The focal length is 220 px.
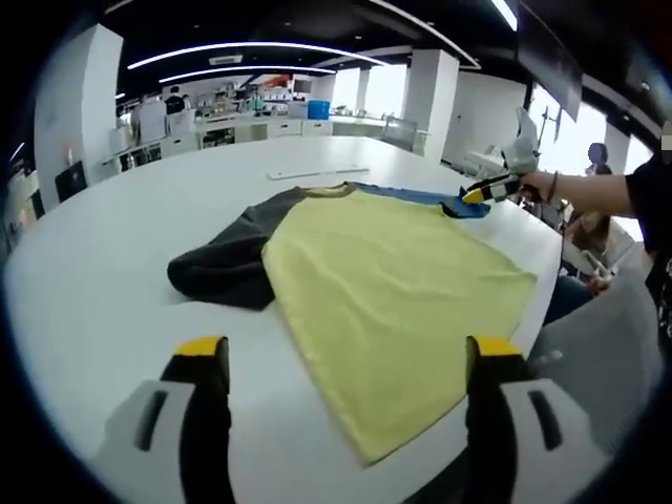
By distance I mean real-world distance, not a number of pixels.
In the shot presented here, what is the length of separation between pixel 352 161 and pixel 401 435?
74.2 cm

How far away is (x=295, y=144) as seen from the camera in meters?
0.899

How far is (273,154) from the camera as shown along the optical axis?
2.388 feet

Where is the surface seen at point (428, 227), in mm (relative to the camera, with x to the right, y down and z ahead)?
(152, -39, 382)

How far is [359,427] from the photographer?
0.125 m

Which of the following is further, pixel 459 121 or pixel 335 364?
pixel 459 121

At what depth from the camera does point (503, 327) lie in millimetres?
211

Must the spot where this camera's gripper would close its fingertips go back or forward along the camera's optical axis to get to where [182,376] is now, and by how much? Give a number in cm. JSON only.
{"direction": "back", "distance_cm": 6.5}

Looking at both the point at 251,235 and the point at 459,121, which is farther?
the point at 459,121

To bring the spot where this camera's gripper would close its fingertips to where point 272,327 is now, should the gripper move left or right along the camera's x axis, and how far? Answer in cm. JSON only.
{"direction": "left", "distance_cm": 6.7}

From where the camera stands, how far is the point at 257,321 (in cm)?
19.6

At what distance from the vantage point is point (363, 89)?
4.886 meters

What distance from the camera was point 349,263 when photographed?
0.913 feet

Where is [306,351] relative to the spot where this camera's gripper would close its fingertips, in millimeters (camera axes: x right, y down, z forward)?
(-32, 39, 53)

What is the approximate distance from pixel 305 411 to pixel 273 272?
14.8 cm

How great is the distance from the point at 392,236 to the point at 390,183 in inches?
11.25

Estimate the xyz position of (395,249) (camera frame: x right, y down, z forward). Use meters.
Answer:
(0.072, 0.001, 0.316)

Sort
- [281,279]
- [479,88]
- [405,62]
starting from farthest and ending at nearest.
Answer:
1. [405,62]
2. [479,88]
3. [281,279]

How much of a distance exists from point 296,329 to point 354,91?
21.579 feet

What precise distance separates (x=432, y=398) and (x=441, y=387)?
0.047 feet

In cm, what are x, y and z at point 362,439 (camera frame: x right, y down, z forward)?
(1.3, 13.9, 11.7)

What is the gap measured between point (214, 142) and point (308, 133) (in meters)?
2.726

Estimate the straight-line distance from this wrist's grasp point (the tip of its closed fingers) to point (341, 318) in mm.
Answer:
87

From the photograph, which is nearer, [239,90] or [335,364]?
[335,364]

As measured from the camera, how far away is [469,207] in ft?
1.628

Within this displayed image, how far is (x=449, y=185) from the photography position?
0.649 meters

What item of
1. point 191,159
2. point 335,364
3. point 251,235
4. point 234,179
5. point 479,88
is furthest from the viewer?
point 479,88
